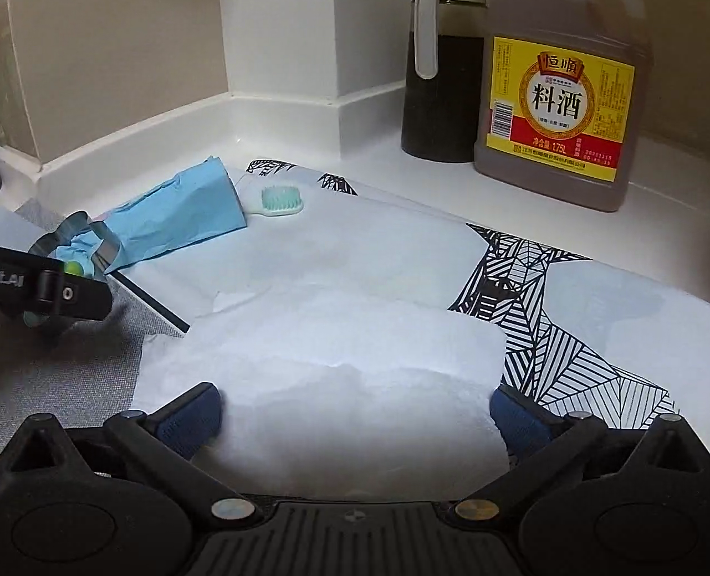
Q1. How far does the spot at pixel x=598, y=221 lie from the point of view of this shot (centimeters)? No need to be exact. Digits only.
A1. 29

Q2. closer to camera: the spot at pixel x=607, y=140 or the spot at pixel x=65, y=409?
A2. spot at pixel x=65, y=409

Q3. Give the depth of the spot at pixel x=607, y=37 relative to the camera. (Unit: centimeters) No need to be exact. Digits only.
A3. 22

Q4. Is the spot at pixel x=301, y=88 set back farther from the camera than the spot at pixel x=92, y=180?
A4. Yes

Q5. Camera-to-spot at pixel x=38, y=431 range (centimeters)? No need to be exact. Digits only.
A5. 7

